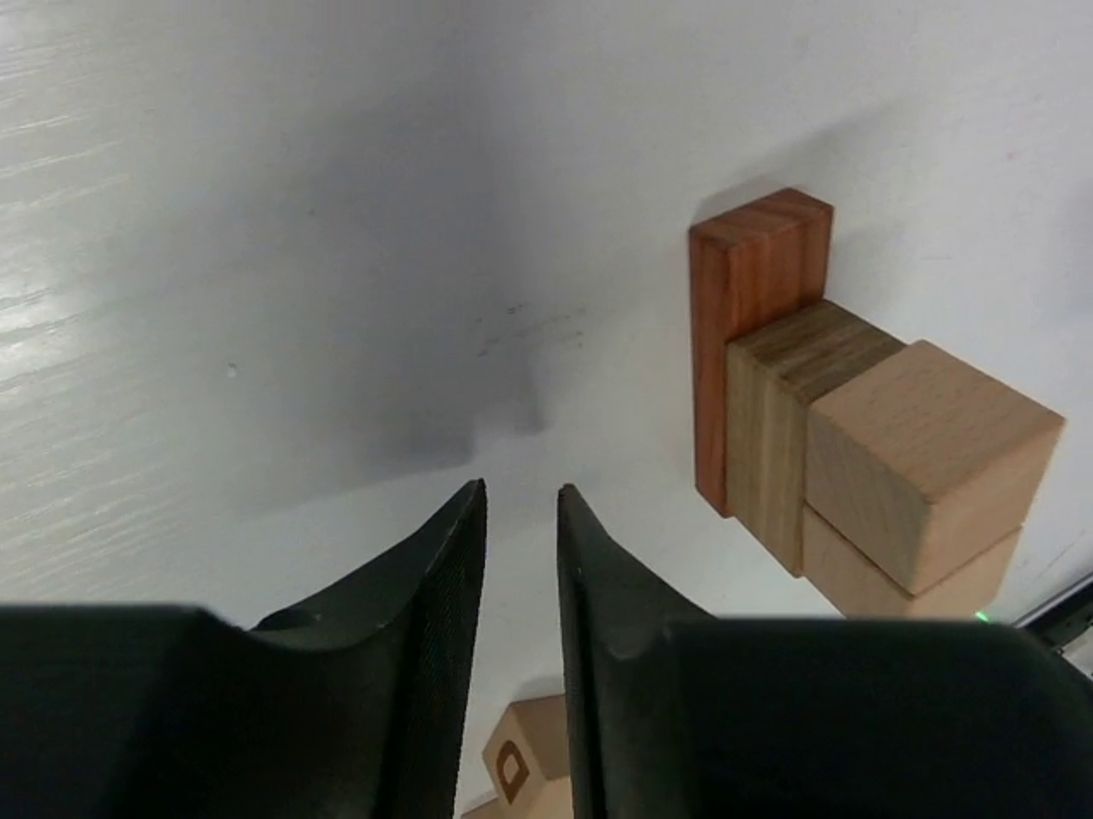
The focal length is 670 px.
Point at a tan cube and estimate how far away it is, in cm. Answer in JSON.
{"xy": [928, 456], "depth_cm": 11.3}
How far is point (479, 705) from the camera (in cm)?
22.1
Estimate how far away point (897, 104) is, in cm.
15.5
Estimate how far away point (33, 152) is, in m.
0.092
